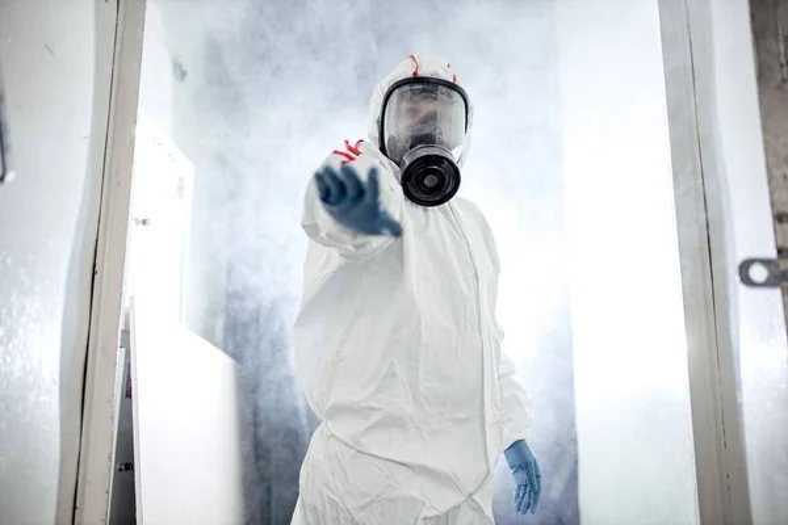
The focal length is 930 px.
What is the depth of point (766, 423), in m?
1.69
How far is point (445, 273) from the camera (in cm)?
193.0
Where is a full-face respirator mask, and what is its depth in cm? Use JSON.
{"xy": [426, 137], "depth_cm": 191.6}
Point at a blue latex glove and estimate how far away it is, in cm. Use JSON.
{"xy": [355, 201], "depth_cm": 158.5}
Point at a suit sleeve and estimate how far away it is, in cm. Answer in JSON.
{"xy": [504, 365], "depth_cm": 207.9}
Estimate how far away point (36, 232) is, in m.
1.58
